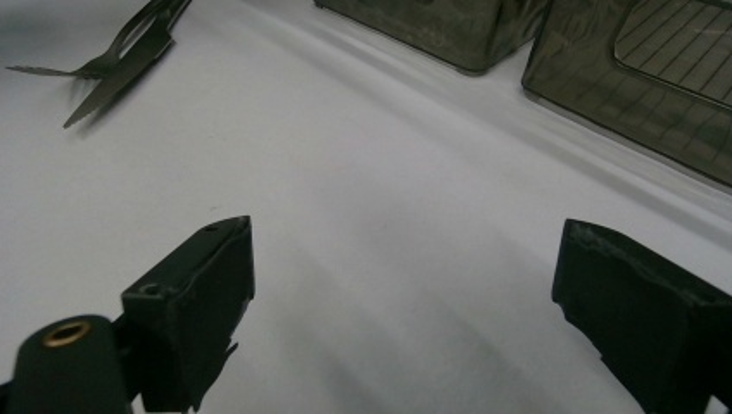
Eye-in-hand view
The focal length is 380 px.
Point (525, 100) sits 19.6 cm from the camera.
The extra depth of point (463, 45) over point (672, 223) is 5.9 cm.
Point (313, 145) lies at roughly 18.0 cm from the camera.
